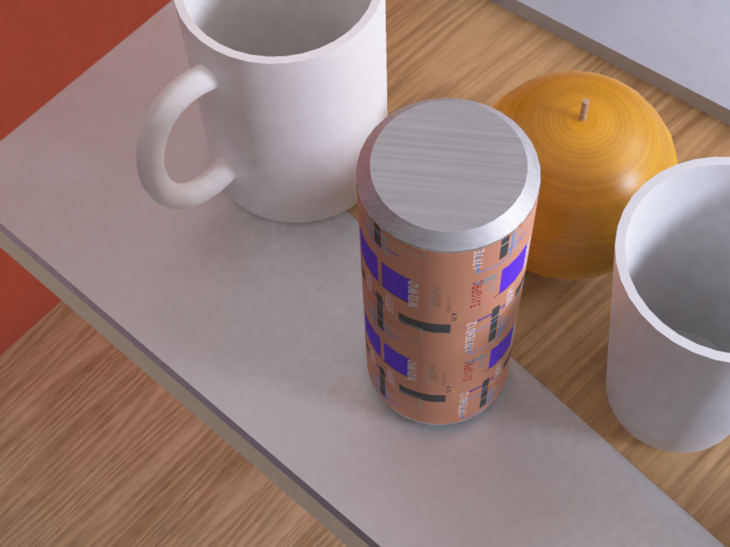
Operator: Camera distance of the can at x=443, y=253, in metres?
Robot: 0.354 m
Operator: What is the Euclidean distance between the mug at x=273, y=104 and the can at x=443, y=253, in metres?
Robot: 0.116 m
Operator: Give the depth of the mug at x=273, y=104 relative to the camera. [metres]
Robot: 0.442 m
